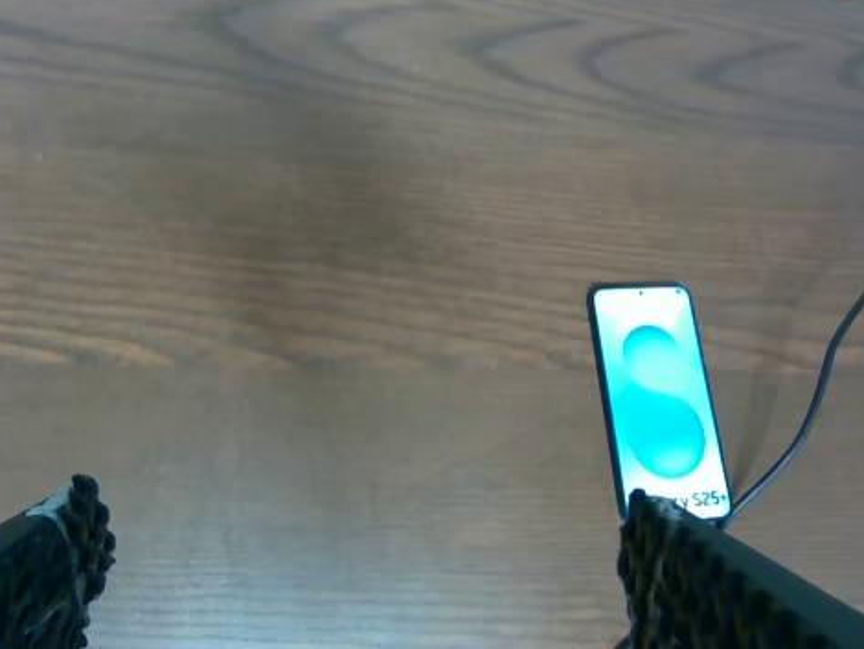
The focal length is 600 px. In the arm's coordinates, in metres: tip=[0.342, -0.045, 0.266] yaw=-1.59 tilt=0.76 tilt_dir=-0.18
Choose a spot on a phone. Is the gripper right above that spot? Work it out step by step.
Phone: at (653, 375)
Going straight down, the gripper lands at: (297, 507)
Offset right in the picture ≈ 0.232 m
Offset up in the picture ≈ 0.087 m
Picture right, in the arm's axes = (cos(yaw), sin(yaw)) = (cos(-1.59), sin(-1.59)) = (-0.019, -1.000)
Picture up, in the arm's axes = (-sin(yaw), cos(yaw)) = (1.000, -0.019)
Move = offset right × picture right + offset up × picture up = 0.232 × (-0.019, -1.000) + 0.087 × (1.000, -0.019) = (0.083, -0.234) m
New position = tip + move = (0.342, -0.045) + (0.083, -0.234) = (0.425, -0.279) m
Length of the move = √(0.083² + (-0.234)²) = 0.248 m
Lined up (within 0.02 m)? 0.248 ≥ 0.02, so no
